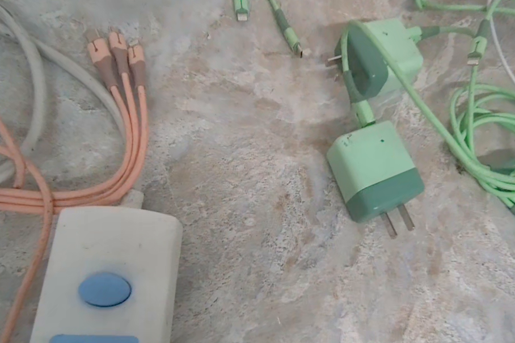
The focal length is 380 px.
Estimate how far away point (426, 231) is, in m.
0.241
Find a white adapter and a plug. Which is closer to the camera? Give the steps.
White adapter: at (99, 341), depth ≈ 15.7 cm
Plug: at (375, 170), depth ≈ 21.5 cm
Compare the depths: 15.7 < 21.5
Answer: white adapter
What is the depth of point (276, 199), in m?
0.226
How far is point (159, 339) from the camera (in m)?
0.163
